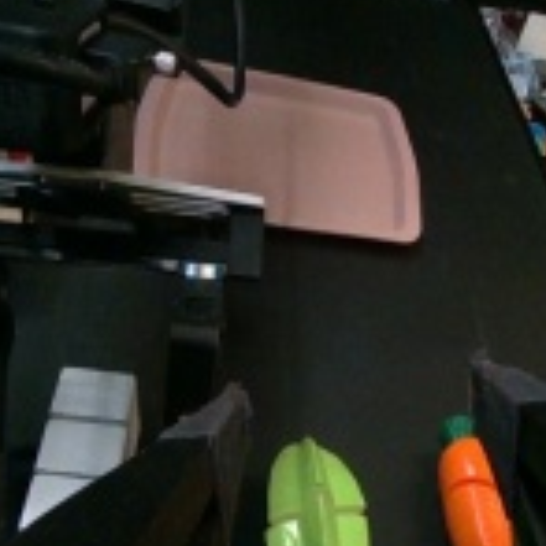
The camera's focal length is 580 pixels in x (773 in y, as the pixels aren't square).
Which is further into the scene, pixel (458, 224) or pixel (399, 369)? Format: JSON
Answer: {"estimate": "pixel (458, 224)"}
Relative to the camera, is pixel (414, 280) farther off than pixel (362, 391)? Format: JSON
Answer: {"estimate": true}
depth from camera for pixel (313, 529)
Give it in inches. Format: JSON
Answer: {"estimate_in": 10.2}
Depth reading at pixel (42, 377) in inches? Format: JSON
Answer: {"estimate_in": 13.8}
